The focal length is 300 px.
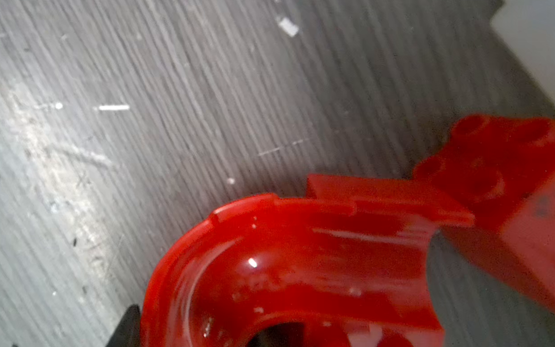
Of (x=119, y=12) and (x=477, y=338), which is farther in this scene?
(x=477, y=338)

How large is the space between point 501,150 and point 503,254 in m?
0.024

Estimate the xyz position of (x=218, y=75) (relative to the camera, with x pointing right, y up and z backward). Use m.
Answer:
(-0.018, 0.028, -0.087)

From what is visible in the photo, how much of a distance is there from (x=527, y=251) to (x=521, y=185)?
0.046 feet

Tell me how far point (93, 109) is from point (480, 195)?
0.339 ft

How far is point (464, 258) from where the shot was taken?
0.413 ft

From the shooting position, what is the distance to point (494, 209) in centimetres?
8.6

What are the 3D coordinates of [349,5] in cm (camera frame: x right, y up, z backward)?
(2.0, 4.7, -9.5)

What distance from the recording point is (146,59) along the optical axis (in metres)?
0.080

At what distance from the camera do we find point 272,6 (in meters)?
0.088

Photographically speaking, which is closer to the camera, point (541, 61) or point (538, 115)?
point (541, 61)

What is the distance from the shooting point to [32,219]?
0.263 feet

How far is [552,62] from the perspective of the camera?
7.9cm

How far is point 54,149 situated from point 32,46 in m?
0.029

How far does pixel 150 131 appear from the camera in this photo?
0.279ft

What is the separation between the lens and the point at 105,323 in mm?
95

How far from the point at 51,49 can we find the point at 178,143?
0.045 metres

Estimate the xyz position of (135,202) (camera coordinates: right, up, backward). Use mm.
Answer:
(-45, -9, -89)

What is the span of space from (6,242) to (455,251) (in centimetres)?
15.0

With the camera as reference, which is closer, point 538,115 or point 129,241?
point 129,241

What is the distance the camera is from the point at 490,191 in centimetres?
8.6
